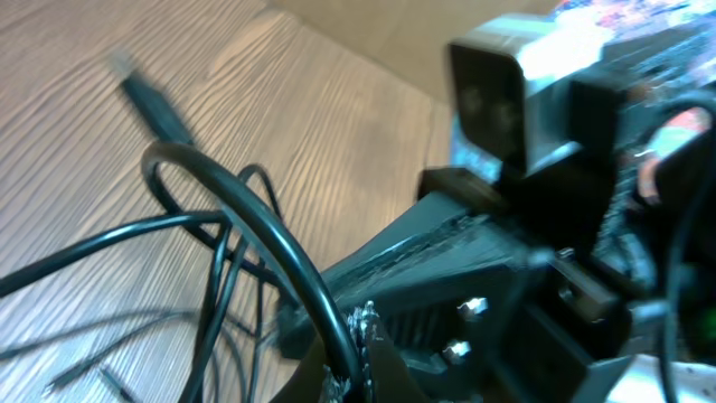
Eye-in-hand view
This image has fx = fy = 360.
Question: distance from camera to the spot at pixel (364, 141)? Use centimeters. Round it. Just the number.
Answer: 61

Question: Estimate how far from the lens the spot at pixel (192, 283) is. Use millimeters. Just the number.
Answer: 378

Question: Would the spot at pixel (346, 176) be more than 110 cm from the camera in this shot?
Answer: no

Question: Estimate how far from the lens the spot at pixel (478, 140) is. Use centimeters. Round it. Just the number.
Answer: 14

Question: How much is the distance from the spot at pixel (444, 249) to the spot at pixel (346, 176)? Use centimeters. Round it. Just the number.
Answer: 44

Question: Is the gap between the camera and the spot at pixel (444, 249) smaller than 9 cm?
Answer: no

